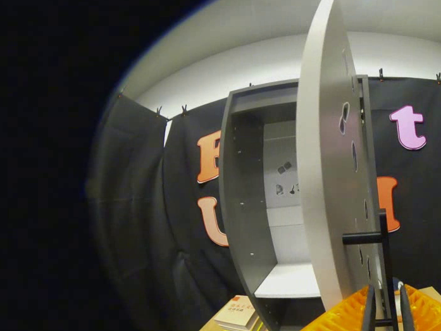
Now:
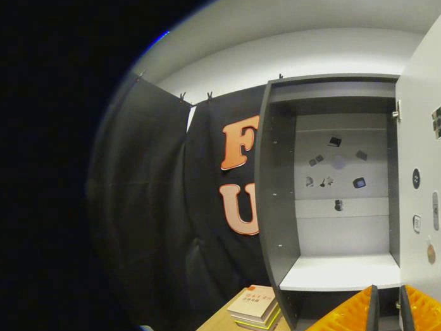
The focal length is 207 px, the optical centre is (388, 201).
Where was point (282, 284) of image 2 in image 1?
[257, 292]
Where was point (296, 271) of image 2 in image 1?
[272, 279]
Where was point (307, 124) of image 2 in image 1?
[273, 132]
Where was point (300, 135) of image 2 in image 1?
[268, 144]
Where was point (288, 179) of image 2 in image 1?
[258, 188]
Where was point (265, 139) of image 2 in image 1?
[228, 149]
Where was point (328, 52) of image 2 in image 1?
[296, 58]
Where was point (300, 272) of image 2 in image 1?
[277, 279]
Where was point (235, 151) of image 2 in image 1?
[210, 163]
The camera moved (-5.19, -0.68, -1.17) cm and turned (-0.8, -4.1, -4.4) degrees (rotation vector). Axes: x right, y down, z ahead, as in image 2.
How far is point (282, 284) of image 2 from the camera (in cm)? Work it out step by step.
Match in image 1: (257, 292)
Lens distortion: too large to triangulate
Depth by eye ≈ 43.7 cm
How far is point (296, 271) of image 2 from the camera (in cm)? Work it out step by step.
Match in image 1: (272, 279)
Lens distortion: too large to triangulate
Depth by eye ≈ 53.0 cm
